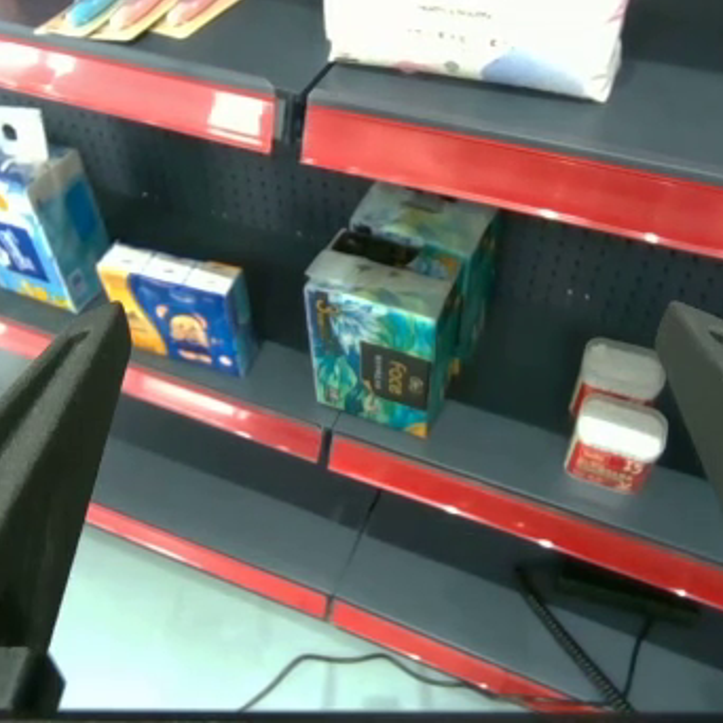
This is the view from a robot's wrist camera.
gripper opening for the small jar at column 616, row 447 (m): 0.078
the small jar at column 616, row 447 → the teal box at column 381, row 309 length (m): 0.260
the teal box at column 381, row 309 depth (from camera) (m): 0.619
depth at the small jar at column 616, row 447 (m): 0.659
